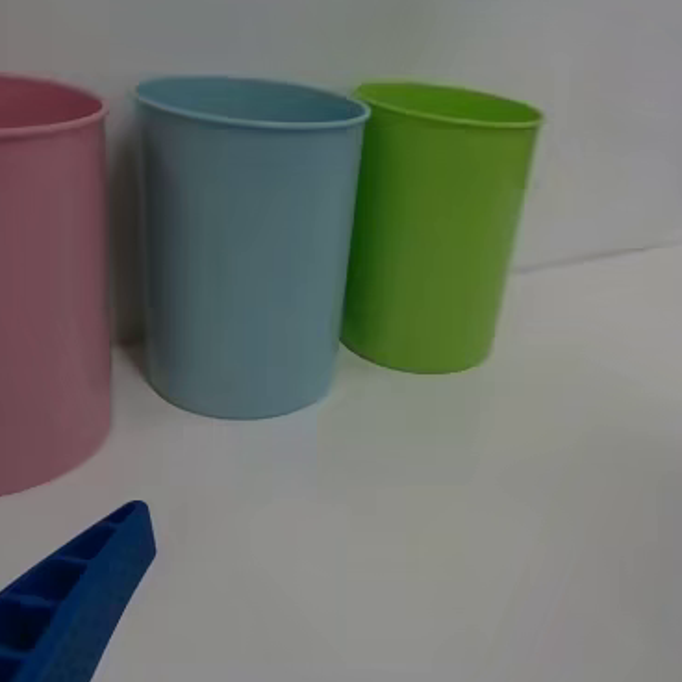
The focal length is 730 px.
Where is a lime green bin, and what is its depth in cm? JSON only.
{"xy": [442, 225], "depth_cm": 58.0}
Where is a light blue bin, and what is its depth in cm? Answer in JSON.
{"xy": [247, 243], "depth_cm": 48.2}
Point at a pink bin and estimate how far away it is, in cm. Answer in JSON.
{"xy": [37, 269], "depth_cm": 39.8}
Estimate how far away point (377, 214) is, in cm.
58.9
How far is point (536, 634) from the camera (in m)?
0.39
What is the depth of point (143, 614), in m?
0.38
